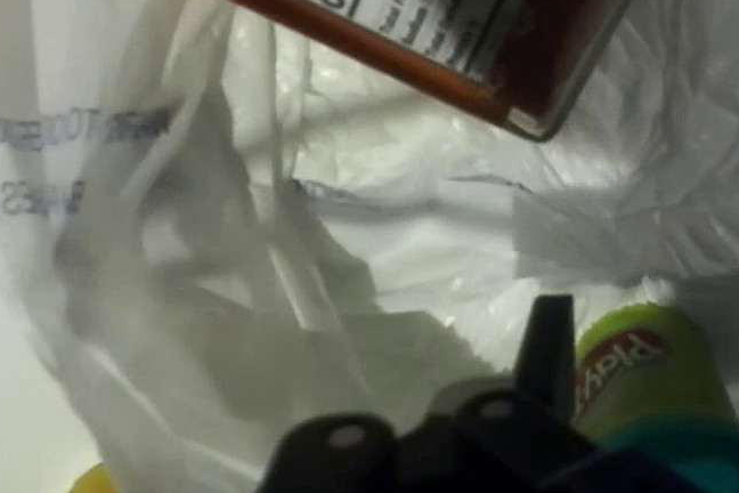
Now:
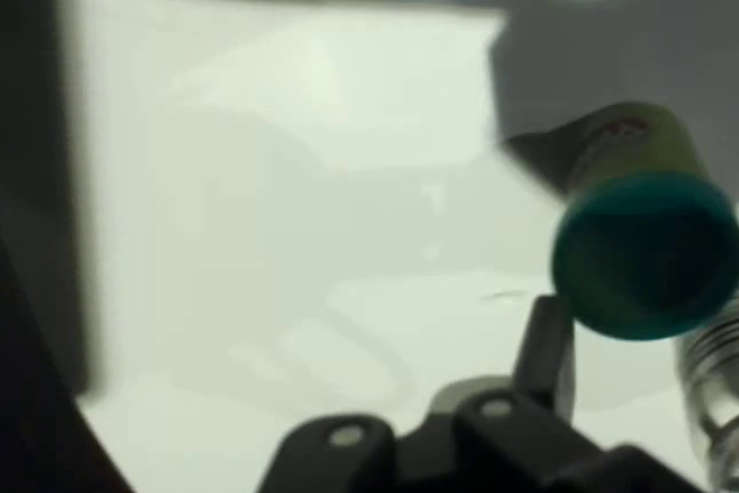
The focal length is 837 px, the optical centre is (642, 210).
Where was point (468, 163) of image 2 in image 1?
out of view
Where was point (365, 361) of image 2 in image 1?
out of view
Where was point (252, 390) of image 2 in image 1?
out of view
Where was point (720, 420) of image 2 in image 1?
out of view
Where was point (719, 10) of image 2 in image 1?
out of view
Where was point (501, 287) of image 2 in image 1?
out of view
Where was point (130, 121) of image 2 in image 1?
out of view
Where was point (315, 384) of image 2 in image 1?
out of view
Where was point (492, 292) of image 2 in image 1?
out of view
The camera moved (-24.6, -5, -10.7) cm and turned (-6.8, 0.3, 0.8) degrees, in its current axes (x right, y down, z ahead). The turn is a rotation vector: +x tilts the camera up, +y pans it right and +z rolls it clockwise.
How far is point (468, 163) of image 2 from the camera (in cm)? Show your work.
In image 1: out of view, so can't triangulate
Depth ≈ 25.2 cm
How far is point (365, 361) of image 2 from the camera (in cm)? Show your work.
In image 1: out of view, so can't triangulate
Depth ≈ 29.4 cm
